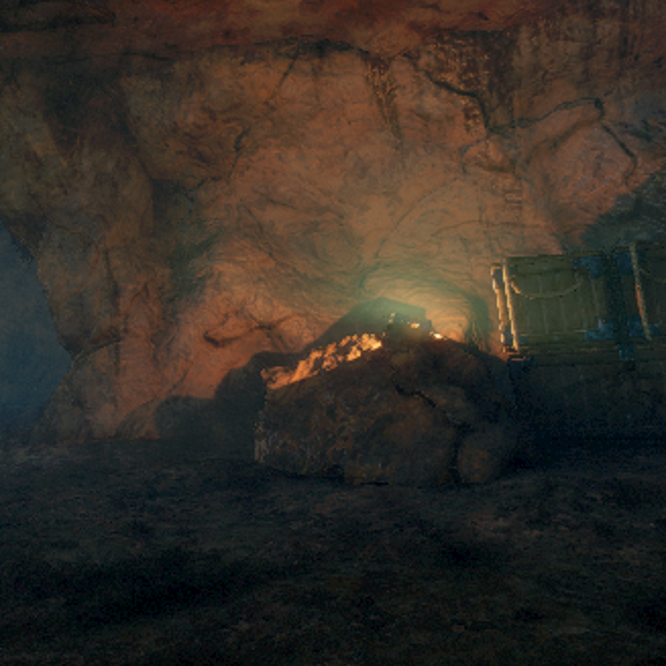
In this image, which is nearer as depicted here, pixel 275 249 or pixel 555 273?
pixel 555 273

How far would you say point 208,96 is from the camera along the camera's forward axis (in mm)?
8558

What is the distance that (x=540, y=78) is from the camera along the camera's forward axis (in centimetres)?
893

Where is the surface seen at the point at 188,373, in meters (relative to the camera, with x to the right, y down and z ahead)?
(-2.13, 0.56, 9.35)

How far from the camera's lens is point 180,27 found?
7.42 meters

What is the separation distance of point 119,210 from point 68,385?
105 inches

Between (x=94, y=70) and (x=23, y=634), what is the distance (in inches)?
282

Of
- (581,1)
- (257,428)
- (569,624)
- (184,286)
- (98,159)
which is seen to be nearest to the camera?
(569,624)

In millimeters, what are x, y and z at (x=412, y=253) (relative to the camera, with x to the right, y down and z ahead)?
(1186, -1312, 10545)

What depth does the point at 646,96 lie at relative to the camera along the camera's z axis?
8.95m

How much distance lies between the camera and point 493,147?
9.16 m

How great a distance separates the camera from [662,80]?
8822mm

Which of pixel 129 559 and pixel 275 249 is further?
pixel 275 249

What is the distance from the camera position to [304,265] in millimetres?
10467

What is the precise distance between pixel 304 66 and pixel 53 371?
11729 millimetres

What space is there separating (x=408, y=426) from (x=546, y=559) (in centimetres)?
226

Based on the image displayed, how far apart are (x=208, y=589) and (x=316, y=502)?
1.68 metres

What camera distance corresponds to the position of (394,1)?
7.68 m

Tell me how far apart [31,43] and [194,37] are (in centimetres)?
202

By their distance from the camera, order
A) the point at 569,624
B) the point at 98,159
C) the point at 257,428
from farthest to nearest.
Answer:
the point at 98,159, the point at 257,428, the point at 569,624

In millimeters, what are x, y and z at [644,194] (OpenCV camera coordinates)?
(3884, -1835, 8886)

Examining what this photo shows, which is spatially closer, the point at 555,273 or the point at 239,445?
the point at 555,273

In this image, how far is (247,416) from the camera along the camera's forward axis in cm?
931
